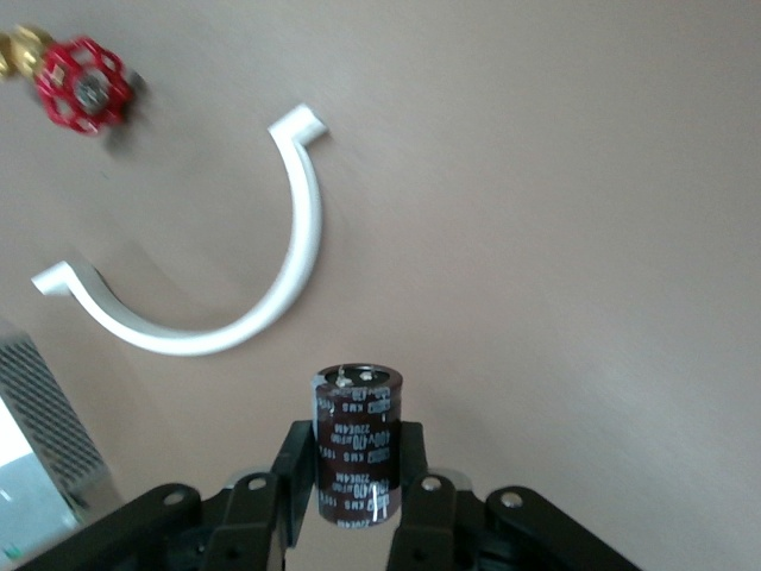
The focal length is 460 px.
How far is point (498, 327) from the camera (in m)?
0.28
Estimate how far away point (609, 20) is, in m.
0.25
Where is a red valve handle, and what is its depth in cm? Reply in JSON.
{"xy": [85, 87], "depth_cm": 25.0}
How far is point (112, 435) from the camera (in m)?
0.31
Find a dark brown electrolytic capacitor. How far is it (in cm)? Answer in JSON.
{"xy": [357, 440], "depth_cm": 14.4}
